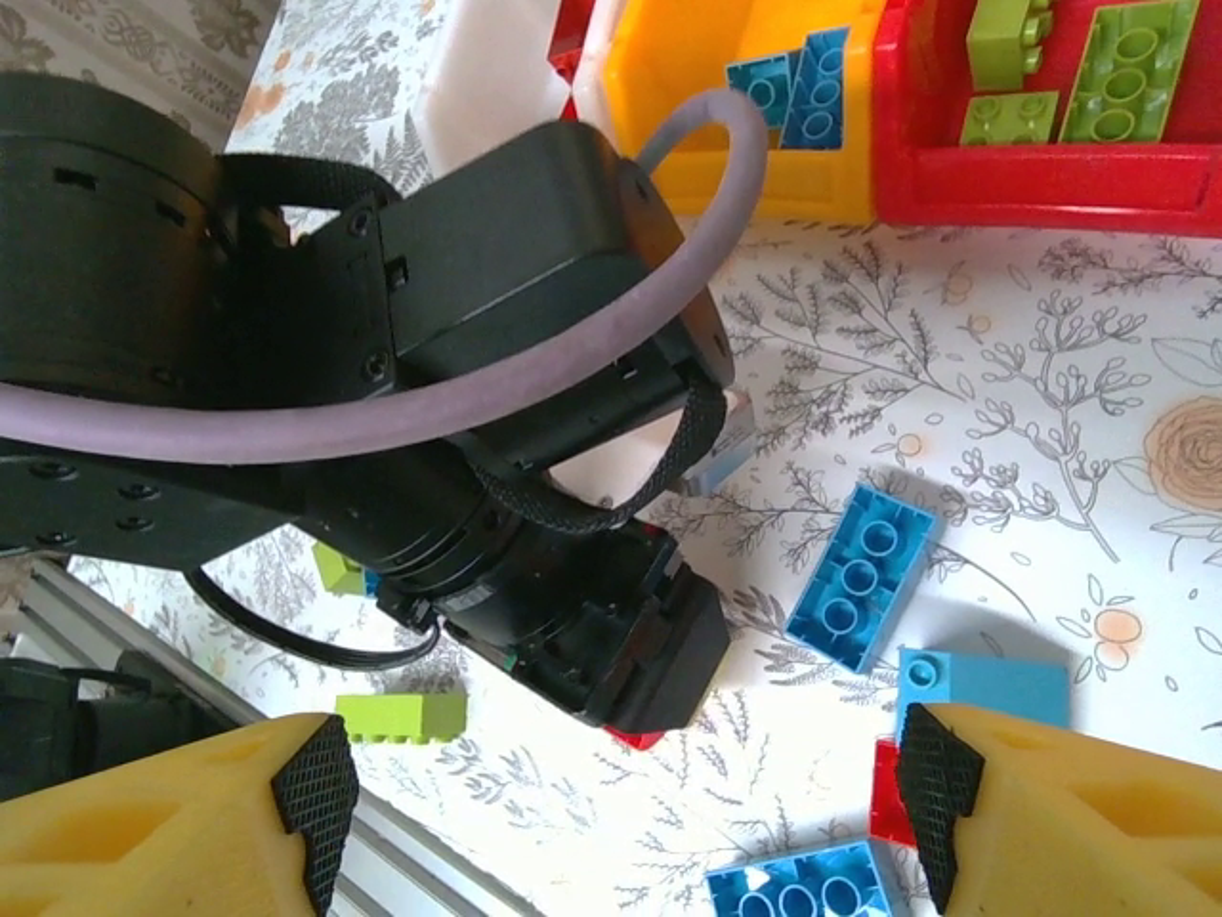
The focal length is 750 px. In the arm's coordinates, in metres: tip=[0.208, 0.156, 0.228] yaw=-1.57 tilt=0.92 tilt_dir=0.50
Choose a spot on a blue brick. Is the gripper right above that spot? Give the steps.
Blue brick: pixel (867, 572)
Spot straight below the gripper: (936, 720)
Error right in the image ≈ -0.014 m
Error up in the image ≈ 0.053 m
Image right, in the arm's axes = (cos(yaw), sin(yaw)) = (cos(-1.57), sin(-1.57)) = (0.001, -1.000)
Image up, in the arm's axes = (-sin(yaw), cos(yaw)) = (1.000, 0.001)
Move = error right × image right + error up × image up = -0.014 × (0.001, -1.000) + 0.053 × (1.000, 0.001) = (0.053, 0.014) m
Target = tip + move = (0.208, 0.156) + (0.053, 0.014) = (0.261, 0.170) m
Length of the move = √(0.053² + 0.014²) = 0.055 m
Lined up (within 0.02 m)? 0.055 ≥ 0.02, so no
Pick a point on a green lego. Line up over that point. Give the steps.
Green lego: pixel (1127, 81)
Spot straight below the gripper: (936, 720)
Error right in the image ≈ 0.101 m
Error up in the image ≈ 0.216 m
Image right, in the arm's axes = (cos(yaw), sin(yaw)) = (cos(-1.57), sin(-1.57)) = (0.001, -1.000)
Image up, in the arm's axes = (-sin(yaw), cos(yaw)) = (1.000, 0.001)
Move = error right × image right + error up × image up = 0.101 × (0.001, -1.000) + 0.216 × (1.000, 0.001) = (0.216, -0.101) m
Target = tip + move = (0.208, 0.156) + (0.216, -0.101) = (0.424, 0.055) m
Length of the move = √(0.216² + (-0.101)²) = 0.238 m
Already lined up (within 0.02 m)? 0.238 ≥ 0.02, so no
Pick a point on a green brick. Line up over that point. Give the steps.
Green brick: pixel (1024, 115)
Spot straight below the gripper: (936, 720)
Error right in the image ≈ 0.068 m
Error up in the image ≈ 0.216 m
Image right, in the arm's axes = (cos(yaw), sin(yaw)) = (cos(-1.57), sin(-1.57)) = (0.001, -1.000)
Image up, in the arm's axes = (-sin(yaw), cos(yaw)) = (1.000, 0.001)
Move = error right × image right + error up × image up = 0.068 × (0.001, -1.000) + 0.216 × (1.000, 0.001) = (0.216, -0.068) m
Target = tip + move = (0.208, 0.156) + (0.216, -0.068) = (0.424, 0.088) m
Length of the move = √(0.216² + (-0.068)²) = 0.226 m
Already lined up (within 0.02 m)? 0.226 ≥ 0.02, so no
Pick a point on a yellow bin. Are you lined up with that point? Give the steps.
Yellow bin: pixel (673, 48)
Spot straight below the gripper: (936, 720)
Error right in the image ≈ -0.063 m
Error up in the image ≈ 0.299 m
Image right, in the arm's axes = (cos(yaw), sin(yaw)) = (cos(-1.57), sin(-1.57)) = (0.001, -1.000)
Image up, in the arm's axes = (-sin(yaw), cos(yaw)) = (1.000, 0.001)
Move = error right × image right + error up × image up = -0.063 × (0.001, -1.000) + 0.299 × (1.000, 0.001) = (0.299, 0.063) m
Target = tip + move = (0.208, 0.156) + (0.299, 0.063) = (0.507, 0.219) m
Length of the move = √(0.299² + 0.063²) = 0.306 m
Lined up (within 0.02 m)? 0.306 ≥ 0.02, so no
